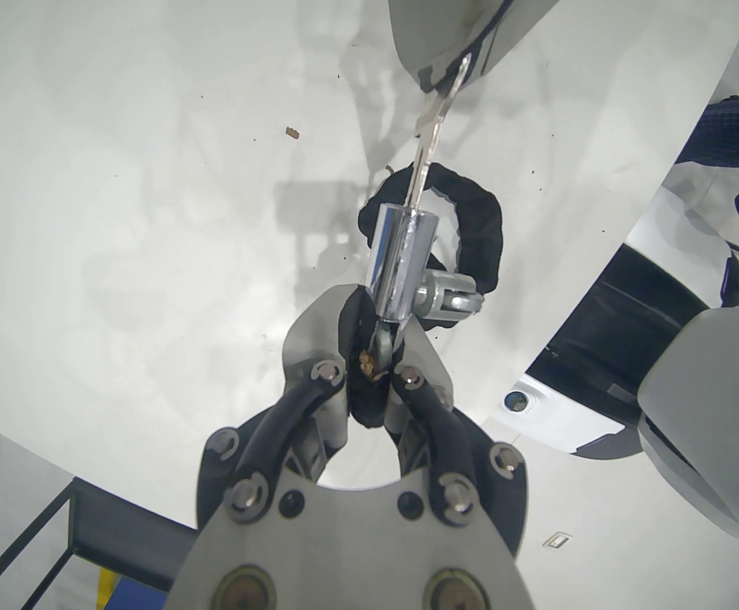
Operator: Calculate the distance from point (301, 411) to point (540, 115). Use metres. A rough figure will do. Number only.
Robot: 0.27
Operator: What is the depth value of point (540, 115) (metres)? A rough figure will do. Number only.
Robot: 0.20
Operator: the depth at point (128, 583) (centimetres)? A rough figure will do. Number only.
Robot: 134
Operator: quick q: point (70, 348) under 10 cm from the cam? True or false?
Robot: False
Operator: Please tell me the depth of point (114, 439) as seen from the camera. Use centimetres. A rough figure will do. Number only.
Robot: 31
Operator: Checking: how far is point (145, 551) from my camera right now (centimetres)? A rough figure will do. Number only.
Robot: 73
